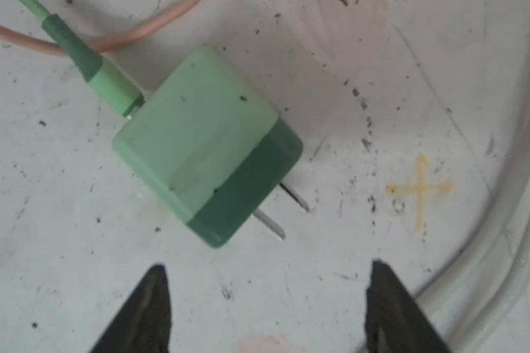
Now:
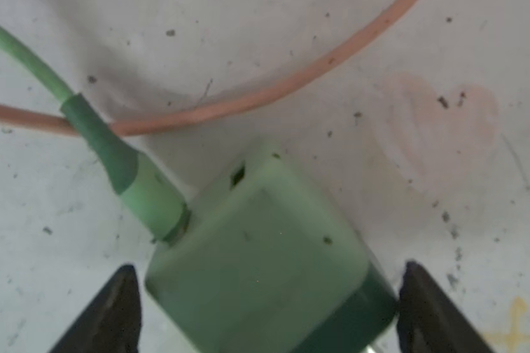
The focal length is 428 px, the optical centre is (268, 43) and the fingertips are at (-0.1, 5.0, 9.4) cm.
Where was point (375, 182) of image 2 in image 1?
[296, 68]
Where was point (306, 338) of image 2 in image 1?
[233, 172]
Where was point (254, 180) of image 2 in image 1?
[187, 60]
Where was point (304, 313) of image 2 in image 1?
[231, 151]
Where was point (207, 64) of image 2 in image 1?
out of view
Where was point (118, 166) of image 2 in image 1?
[87, 62]
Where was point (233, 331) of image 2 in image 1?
[179, 171]
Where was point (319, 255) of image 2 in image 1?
[237, 109]
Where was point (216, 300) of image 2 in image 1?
[165, 148]
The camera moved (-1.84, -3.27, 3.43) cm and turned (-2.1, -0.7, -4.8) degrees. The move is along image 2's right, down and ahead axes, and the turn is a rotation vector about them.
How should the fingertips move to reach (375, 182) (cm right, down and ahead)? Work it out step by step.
Same point in image 1: (296, 68)
Lens distortion: small
With the camera's turn undone = (296, 68) rotated by (2.1, 0.7, 4.8) degrees = (300, 55)
Shift in y = 55 - 182 = -127 px
Pixels from centre = 55 - 43 = 12 px
Depth = (focal length * move down - pixels from centre * move ahead) / shift = (428 * (-3.27) - 12 * 3.43) / (-127) = (-1399.56 - 41.16) / (-127) = -1440.72 / (-127) = 11.3 cm
Right of the camera ~ 2.8 cm
Down from the camera ~ 3.4 cm
From the fingertips = (right, down, depth) - fingertips = (2.8, 3.4, 11.3) - (-0.1, 5.0, 9.4) = (2.9, -1.6, 1.9) cm
Is that point where the fingertips would close? no
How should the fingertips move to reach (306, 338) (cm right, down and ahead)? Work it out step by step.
Same point in image 1: (233, 172)
Lens distortion: small
With the camera's turn undone = (233, 172) rotated by (2.1, 0.7, 4.8) degrees = (229, 152)
Shift in y = 152 - 338 = -186 px
Pixels from centre = 152 - 43 = 109 px
Depth = (focal length * move down - pixels from centre * move ahead) / shift = (428 * (-3.27) - 109 * 3.43) / (-186) = (-1399.56 - 373.87) / (-186) = -1773.43 / (-186) = 9.5 cm
Right of the camera ~ 0.8 cm
Down from the camera ~ 6.1 cm
From the fingertips = (right, down, depth) - fingertips = (0.8, 6.1, 9.5) - (-0.1, 5.0, 9.4) = (0.9, 1.1, 0.1) cm
Is that point where the fingertips would close? maybe
